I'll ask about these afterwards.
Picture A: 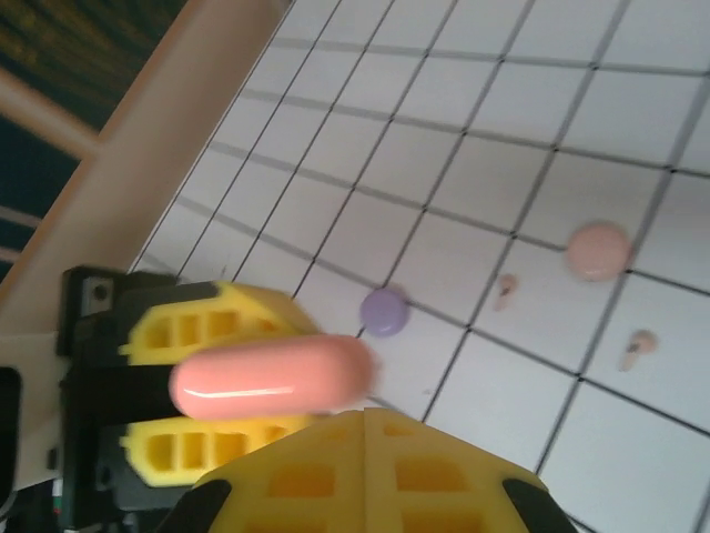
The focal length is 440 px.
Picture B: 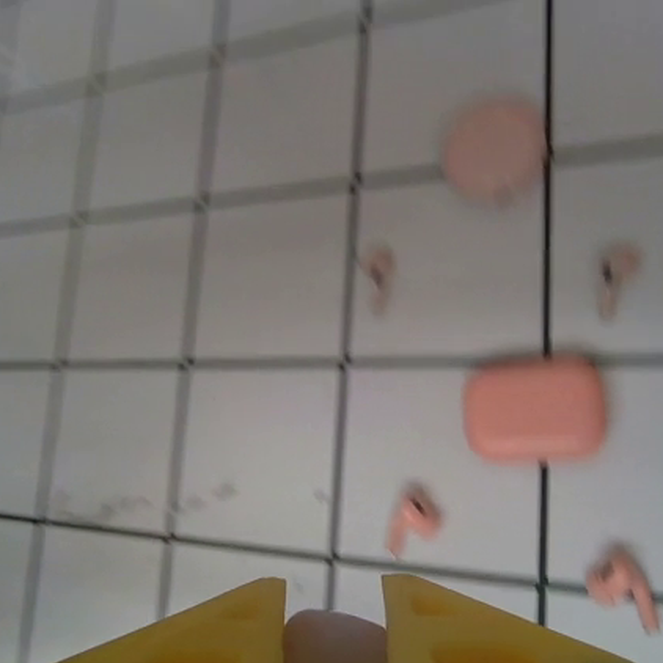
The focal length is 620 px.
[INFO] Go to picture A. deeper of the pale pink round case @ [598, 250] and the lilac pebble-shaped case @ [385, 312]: lilac pebble-shaped case
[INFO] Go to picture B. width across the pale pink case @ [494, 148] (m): 0.048
